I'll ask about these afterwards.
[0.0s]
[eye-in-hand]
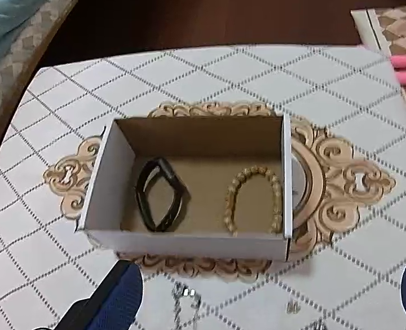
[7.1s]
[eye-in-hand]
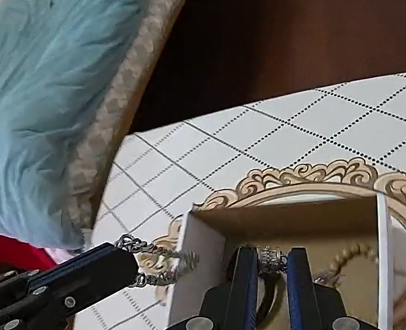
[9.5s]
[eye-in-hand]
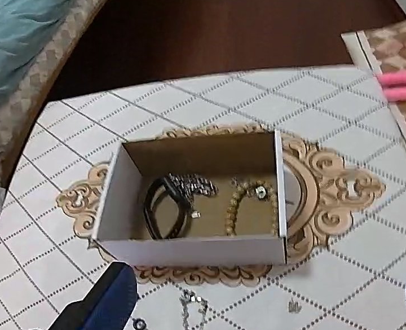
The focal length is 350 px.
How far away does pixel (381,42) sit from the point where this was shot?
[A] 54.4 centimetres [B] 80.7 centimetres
[B] 80.7 centimetres
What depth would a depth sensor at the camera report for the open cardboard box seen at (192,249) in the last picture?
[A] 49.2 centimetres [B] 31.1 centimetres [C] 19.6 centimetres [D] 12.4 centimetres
[B] 31.1 centimetres
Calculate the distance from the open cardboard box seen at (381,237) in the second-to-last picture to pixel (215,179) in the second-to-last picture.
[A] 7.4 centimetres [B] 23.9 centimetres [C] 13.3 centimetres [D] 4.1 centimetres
[B] 23.9 centimetres
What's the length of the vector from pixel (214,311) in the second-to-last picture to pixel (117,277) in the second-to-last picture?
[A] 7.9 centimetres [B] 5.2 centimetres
[A] 7.9 centimetres
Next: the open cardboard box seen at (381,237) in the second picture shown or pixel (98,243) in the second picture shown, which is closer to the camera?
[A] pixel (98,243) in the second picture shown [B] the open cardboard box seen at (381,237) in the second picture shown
[B] the open cardboard box seen at (381,237) in the second picture shown
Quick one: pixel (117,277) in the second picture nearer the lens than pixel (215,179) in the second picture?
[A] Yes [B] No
[A] Yes
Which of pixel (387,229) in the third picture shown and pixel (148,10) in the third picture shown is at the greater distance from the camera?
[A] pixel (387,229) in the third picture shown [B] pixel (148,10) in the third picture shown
[B] pixel (148,10) in the third picture shown
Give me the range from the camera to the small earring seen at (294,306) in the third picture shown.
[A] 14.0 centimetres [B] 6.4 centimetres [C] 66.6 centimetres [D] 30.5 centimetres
[D] 30.5 centimetres
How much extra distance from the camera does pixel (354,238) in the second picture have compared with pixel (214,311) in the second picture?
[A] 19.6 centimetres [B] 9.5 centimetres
[A] 19.6 centimetres
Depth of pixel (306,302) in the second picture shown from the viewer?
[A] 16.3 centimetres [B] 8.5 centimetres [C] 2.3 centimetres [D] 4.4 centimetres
[B] 8.5 centimetres
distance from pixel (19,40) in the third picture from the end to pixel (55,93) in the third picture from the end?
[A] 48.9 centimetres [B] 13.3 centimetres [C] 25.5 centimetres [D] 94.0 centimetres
[C] 25.5 centimetres
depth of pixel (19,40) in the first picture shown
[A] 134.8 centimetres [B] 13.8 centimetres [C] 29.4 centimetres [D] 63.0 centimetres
[D] 63.0 centimetres
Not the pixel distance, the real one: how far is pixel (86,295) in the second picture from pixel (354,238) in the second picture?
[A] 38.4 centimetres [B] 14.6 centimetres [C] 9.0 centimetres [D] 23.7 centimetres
[D] 23.7 centimetres
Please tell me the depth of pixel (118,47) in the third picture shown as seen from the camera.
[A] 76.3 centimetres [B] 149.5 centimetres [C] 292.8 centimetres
[B] 149.5 centimetres
